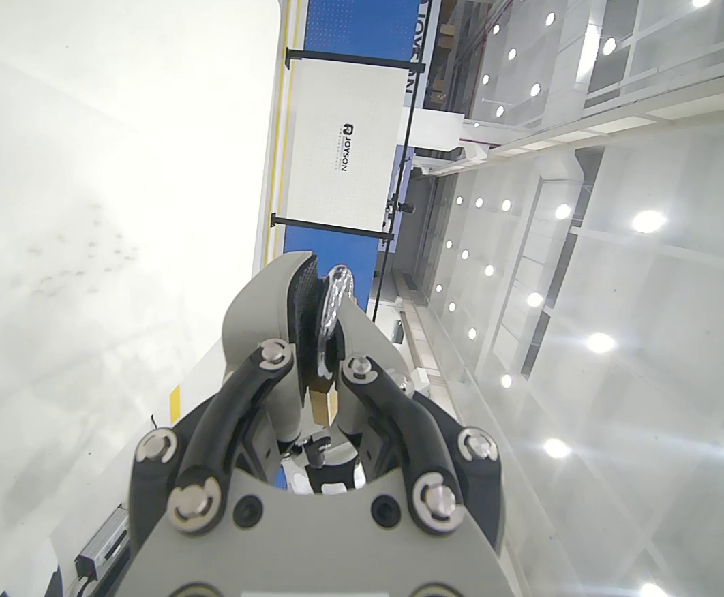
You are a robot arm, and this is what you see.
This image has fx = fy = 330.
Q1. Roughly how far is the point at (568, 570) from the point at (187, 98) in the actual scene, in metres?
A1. 10.239 metres

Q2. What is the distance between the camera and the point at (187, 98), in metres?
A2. 0.319 metres

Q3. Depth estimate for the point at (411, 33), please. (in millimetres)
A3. 2438 millimetres

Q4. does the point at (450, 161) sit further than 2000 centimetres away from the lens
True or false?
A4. false

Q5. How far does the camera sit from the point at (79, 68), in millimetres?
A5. 185 millimetres

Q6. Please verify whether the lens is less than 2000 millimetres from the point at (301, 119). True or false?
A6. false

